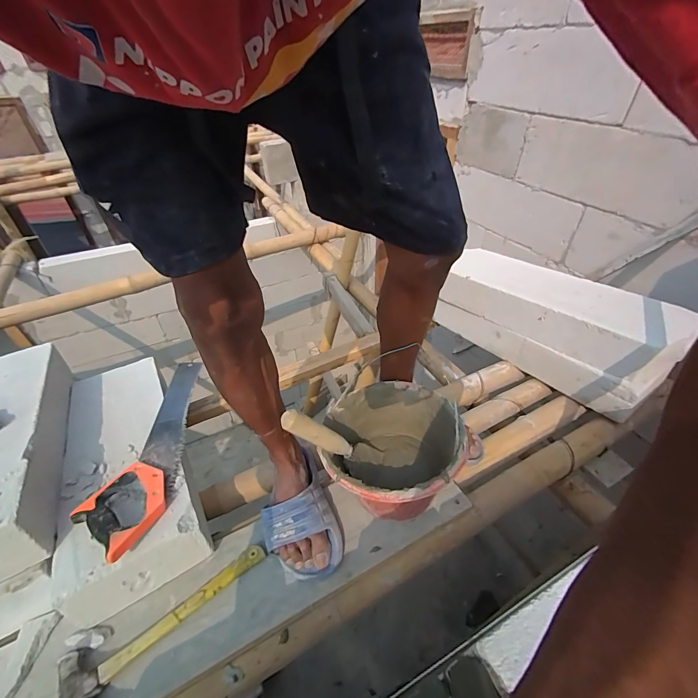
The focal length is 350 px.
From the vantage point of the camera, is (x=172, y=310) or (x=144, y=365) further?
(x=172, y=310)

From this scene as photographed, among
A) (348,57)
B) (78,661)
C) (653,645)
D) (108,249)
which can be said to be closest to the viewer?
(653,645)

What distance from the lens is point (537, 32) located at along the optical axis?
1015 millimetres

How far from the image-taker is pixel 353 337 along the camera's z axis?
2.69 meters

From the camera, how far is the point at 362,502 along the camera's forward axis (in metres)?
0.60

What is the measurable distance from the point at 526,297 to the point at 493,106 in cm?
80.1

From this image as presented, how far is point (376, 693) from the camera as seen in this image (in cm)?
163.9

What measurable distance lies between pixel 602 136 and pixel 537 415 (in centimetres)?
80.0

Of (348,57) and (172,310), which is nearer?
(348,57)

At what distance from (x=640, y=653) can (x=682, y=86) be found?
5.06 inches

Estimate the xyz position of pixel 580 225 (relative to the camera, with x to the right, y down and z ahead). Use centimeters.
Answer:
(71.5, -38.1, 106.8)

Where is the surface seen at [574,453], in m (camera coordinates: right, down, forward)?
(0.474, 0.219, 0.727)

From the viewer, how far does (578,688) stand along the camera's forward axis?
0.319 ft

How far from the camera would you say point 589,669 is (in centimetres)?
9.6

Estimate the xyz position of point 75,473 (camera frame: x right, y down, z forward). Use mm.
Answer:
(-497, 226, 630)

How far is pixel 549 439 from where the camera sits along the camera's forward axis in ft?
2.75

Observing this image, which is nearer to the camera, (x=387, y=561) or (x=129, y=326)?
(x=387, y=561)

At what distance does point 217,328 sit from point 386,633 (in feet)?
7.04

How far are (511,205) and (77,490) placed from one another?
1457 millimetres

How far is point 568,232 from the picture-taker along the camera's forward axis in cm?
110.6

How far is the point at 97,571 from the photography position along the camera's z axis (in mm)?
493

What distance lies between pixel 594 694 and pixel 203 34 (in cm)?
25.7

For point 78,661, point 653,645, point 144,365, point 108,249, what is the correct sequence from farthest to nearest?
point 108,249 > point 144,365 > point 78,661 > point 653,645
